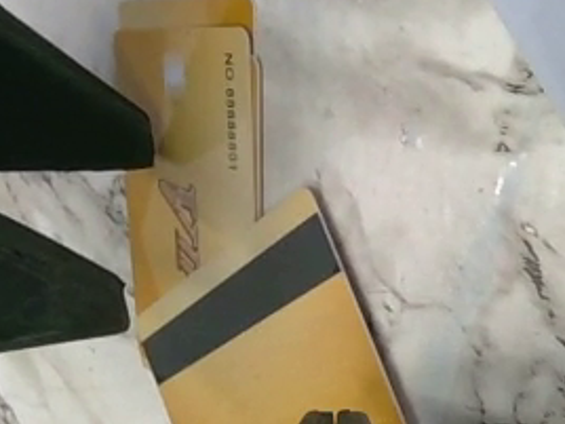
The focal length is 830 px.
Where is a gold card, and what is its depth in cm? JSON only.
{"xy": [190, 76], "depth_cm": 18.5}
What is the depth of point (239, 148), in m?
0.179
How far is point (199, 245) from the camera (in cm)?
19.7
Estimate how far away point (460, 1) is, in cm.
13.3
